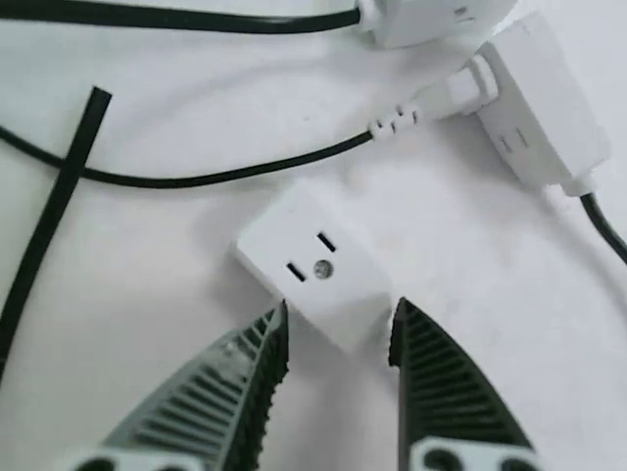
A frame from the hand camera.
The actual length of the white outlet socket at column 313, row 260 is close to 0.050 metres.
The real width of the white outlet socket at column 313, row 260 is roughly 0.028 metres.
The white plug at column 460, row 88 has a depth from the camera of 0.147 metres.
